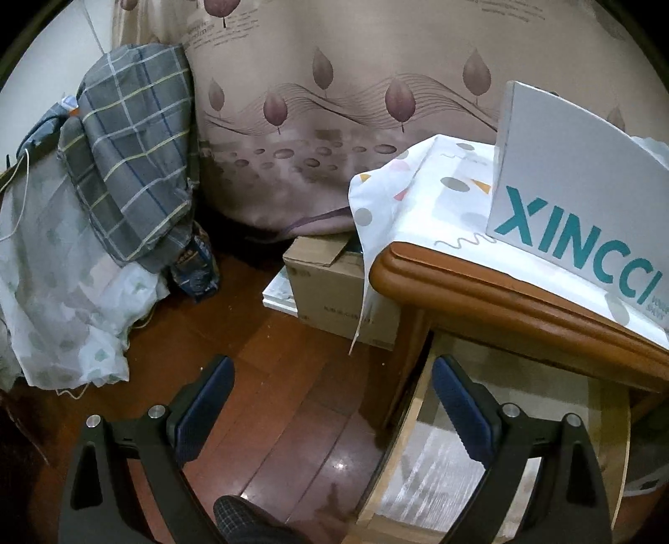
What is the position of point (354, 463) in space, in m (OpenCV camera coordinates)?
(0.044, 0.373, 0.444)

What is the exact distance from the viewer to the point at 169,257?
25.25 inches

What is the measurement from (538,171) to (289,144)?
21.38 inches

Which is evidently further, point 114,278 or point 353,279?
point 114,278

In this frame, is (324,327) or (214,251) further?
(214,251)

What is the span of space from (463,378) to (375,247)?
14.01 inches

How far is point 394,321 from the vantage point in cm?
55.7

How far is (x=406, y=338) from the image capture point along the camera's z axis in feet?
0.787

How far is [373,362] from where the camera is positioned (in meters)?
0.619

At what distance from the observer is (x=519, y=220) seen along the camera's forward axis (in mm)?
141

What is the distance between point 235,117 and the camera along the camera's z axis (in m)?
0.492

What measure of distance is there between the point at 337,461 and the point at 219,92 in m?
0.874

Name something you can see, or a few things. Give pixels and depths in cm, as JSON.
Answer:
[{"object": "drawer", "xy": [422, 473], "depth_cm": 22.7}, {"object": "wooden stand", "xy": [502, 293], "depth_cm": 13.3}, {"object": "plaid cloth", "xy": [130, 168], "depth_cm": 46.9}, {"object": "brown carton", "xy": [335, 289], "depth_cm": 55.2}, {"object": "floor", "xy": [259, 402], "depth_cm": 55.7}]

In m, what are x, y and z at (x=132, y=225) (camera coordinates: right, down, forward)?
(-0.535, -0.157, 0.519)

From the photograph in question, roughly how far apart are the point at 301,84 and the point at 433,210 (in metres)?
0.445

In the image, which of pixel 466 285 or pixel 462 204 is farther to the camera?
pixel 462 204

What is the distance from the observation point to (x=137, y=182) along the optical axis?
0.492 meters

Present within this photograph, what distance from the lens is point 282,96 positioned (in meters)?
0.449
